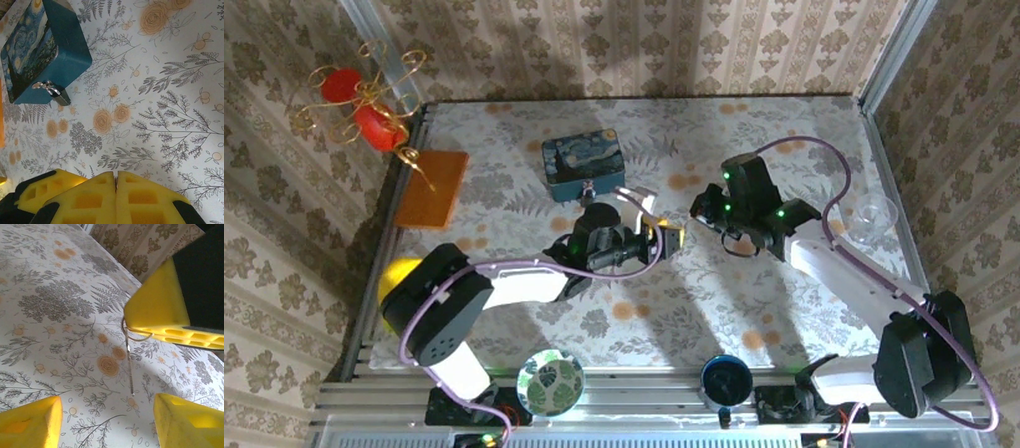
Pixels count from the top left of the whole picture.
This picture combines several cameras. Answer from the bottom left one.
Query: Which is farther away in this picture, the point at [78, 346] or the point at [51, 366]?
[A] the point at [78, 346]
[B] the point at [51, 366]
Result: A
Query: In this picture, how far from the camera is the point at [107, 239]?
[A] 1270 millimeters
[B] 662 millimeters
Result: B
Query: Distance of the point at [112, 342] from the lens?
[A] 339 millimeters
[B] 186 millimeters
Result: A
